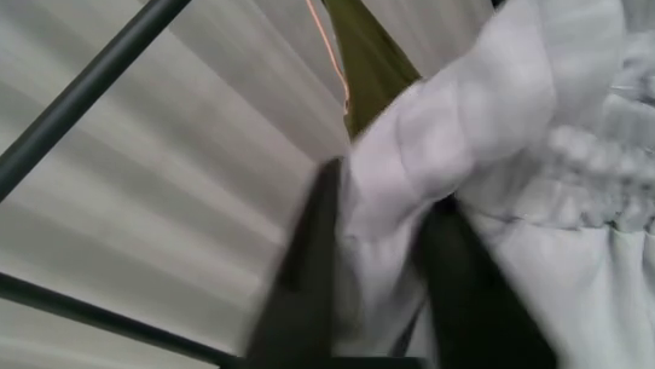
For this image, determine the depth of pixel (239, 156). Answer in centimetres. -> Roughly 114.7 centimetres
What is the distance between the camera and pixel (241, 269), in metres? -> Roughly 1.318 metres
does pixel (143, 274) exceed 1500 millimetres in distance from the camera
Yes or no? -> No
